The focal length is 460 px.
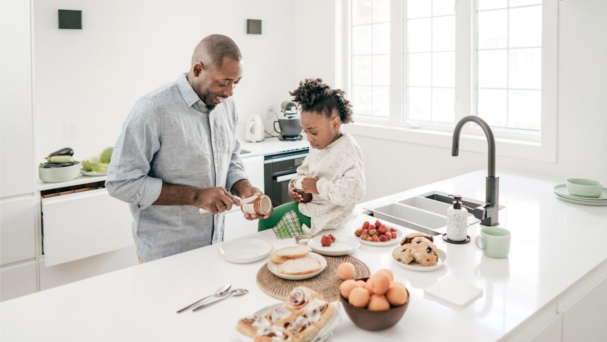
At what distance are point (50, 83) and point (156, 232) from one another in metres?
1.80

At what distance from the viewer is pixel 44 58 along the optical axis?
9.88ft

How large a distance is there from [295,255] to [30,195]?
73.7 inches

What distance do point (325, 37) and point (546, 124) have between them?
6.70 ft

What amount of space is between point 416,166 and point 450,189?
85 cm

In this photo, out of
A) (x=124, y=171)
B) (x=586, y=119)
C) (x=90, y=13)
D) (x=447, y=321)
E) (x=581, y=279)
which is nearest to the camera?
(x=447, y=321)

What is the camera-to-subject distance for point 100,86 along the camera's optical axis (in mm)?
3271

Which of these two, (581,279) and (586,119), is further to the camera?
(586,119)

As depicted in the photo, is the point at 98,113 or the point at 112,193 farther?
the point at 98,113

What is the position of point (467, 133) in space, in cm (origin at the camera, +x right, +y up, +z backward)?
(111, 26, -314)

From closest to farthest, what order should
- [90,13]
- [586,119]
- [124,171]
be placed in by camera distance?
[124,171], [586,119], [90,13]

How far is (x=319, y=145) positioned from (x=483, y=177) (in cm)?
132

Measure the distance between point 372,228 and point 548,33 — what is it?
1.67 meters

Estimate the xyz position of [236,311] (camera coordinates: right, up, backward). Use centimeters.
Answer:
(-18, -37, -123)

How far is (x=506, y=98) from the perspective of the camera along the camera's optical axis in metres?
2.93

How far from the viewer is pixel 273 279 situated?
1.42 metres

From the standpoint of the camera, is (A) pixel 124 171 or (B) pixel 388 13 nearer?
(A) pixel 124 171

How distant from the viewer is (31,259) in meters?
2.66

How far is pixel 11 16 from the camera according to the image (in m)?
2.41

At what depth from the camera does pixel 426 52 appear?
3.33 m

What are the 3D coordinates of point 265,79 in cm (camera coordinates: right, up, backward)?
(-35, 85, -429)

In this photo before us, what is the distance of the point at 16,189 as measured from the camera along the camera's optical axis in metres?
2.54

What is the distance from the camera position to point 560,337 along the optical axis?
4.58 feet
